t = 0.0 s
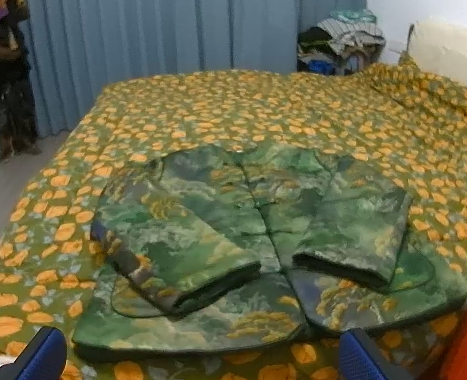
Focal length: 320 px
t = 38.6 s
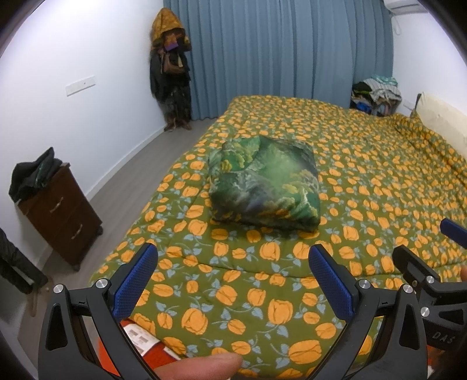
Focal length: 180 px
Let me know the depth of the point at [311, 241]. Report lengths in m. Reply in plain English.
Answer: Somewhere near 0.36m.
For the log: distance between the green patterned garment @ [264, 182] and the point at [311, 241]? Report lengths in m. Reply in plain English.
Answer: Best guess: 0.17m.
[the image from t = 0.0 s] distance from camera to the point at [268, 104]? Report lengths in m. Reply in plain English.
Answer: The camera is 1.30m from the point at [268, 104].
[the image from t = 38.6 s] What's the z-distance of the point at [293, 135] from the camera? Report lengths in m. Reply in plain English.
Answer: Roughly 0.80m.
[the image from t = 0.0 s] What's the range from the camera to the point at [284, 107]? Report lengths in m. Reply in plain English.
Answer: Approximately 1.28m.
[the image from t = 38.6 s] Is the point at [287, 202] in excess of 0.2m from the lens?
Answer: yes
